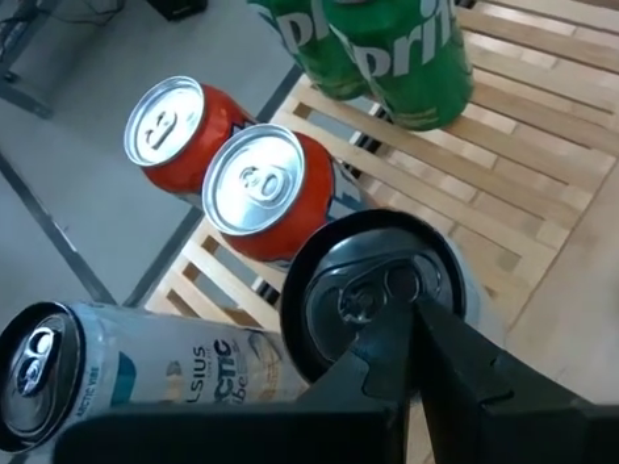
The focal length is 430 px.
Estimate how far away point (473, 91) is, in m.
0.299
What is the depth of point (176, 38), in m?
2.106
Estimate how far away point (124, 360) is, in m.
0.160
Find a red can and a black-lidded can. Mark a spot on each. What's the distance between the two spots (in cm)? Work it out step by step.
Red can: pixel (281, 189), depth ≈ 18.1 cm
Black-lidded can: pixel (377, 260), depth ≈ 12.1 cm
Offset across the image ≈ 4.9 cm
Depth offset = 18.1 - 12.1 = 6.0 cm
Distance = √(offset across the image² + depth offset²) = √(4.9² + 6.0²) = 7.7 cm
